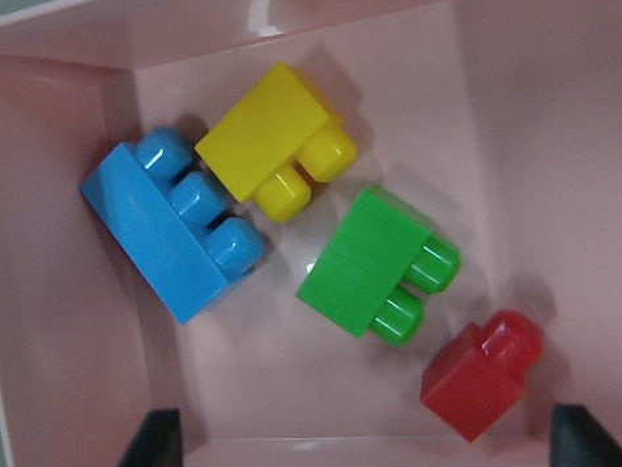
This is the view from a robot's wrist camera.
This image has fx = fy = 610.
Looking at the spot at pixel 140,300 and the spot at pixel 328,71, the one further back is the spot at pixel 140,300.
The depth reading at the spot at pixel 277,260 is 338 mm.
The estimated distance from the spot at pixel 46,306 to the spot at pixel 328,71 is 185 mm.
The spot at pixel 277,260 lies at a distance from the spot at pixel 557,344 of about 150 mm.
